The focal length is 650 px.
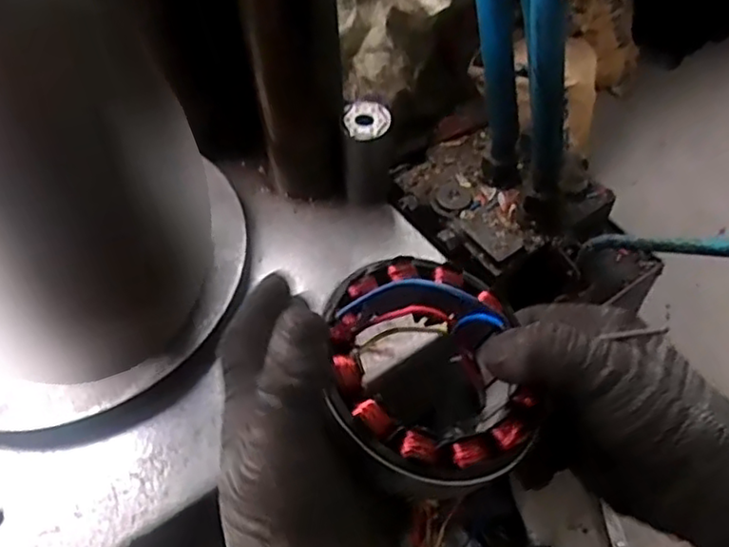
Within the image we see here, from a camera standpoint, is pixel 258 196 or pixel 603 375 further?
pixel 258 196

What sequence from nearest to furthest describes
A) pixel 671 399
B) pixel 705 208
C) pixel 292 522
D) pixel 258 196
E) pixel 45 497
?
1. pixel 292 522
2. pixel 671 399
3. pixel 45 497
4. pixel 258 196
5. pixel 705 208

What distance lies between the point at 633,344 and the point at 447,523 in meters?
0.50

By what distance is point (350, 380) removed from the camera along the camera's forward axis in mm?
291

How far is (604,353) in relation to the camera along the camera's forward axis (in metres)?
0.29

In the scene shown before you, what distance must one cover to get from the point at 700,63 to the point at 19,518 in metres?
1.39

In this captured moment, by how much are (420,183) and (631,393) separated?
410mm

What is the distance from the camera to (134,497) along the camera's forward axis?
0.40 metres

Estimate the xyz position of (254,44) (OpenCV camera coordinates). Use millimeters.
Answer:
(-73, -151, 431)

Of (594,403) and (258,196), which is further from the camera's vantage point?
(258,196)

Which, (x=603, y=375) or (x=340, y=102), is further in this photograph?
(x=340, y=102)

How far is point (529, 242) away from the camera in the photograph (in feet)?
2.03

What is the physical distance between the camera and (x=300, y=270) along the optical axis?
49.0 centimetres

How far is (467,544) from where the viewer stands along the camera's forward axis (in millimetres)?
734

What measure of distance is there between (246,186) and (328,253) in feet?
0.32

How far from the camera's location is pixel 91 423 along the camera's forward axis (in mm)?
420

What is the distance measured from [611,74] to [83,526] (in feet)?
3.96

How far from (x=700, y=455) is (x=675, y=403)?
0.075 ft

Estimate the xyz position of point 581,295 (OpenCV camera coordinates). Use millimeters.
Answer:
(207, 21, 630)

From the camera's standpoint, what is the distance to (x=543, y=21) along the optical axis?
48.0 centimetres

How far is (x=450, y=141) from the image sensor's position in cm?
69.8

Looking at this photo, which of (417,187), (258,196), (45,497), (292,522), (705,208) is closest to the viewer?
(292,522)

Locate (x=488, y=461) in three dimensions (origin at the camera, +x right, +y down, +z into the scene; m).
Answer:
(0.055, 0.084, 0.292)
